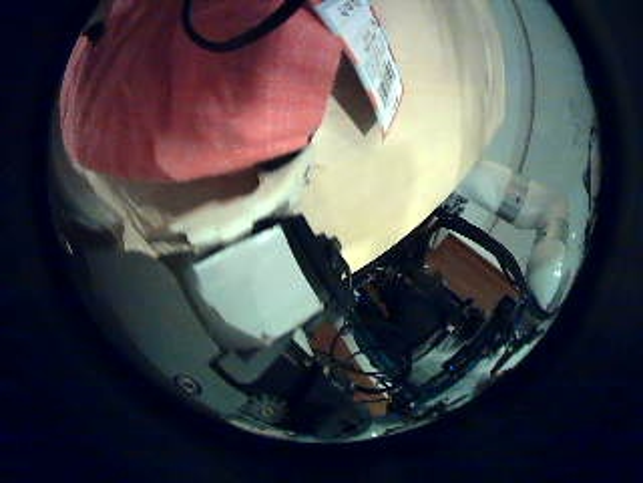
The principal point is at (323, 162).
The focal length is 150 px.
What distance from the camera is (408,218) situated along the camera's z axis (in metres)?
0.14

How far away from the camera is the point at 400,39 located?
0.217 feet

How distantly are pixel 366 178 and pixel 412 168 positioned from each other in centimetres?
4.7

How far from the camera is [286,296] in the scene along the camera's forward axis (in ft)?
0.35

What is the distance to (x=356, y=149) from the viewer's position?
0.08 meters

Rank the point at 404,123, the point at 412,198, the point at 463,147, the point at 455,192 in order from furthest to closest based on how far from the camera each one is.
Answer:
the point at 455,192
the point at 463,147
the point at 412,198
the point at 404,123

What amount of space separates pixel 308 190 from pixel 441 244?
163.7cm

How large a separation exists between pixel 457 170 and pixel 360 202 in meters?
0.16

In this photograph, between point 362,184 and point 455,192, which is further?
point 455,192

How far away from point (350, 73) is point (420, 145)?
3.09 inches

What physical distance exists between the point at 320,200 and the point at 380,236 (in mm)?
82

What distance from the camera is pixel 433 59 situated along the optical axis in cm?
8.1

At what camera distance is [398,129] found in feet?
0.29

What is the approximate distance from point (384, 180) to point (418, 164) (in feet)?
0.13

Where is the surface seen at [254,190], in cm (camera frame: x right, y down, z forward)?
(-3.1, 1.2, 6.4)

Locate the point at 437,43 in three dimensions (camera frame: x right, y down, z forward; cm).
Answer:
(8.7, -9.2, 7.8)

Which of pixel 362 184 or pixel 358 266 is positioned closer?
pixel 362 184

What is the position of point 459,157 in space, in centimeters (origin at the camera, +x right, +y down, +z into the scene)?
(16.9, -0.6, 14.9)

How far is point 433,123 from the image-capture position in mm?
101

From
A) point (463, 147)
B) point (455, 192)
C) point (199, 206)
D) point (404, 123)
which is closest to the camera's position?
point (199, 206)

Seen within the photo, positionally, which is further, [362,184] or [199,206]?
[362,184]

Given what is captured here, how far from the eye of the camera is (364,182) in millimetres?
90

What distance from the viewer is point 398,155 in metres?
0.10
